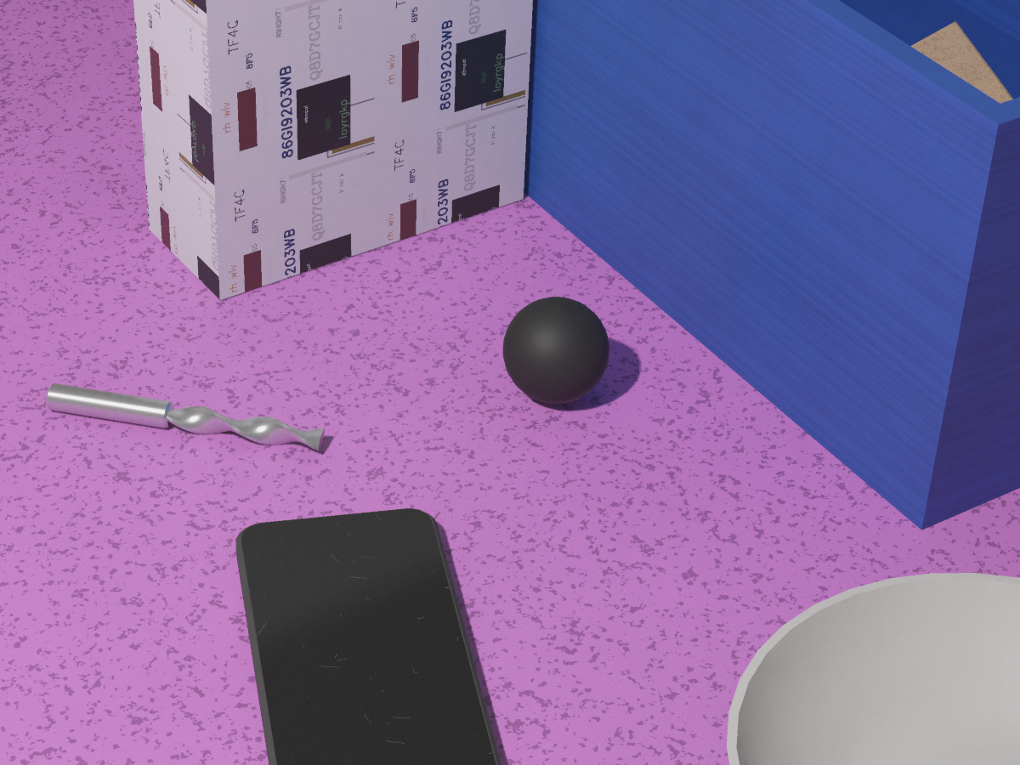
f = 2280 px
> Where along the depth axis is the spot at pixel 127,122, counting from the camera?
41.1 in
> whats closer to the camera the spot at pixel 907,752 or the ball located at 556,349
the spot at pixel 907,752
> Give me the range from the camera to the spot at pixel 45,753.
28.6 in
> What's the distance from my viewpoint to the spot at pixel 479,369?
35.5 in
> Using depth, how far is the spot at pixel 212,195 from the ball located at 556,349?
6.1 in
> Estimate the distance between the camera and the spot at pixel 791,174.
32.8 in
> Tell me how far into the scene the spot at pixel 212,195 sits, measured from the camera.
35.6 in
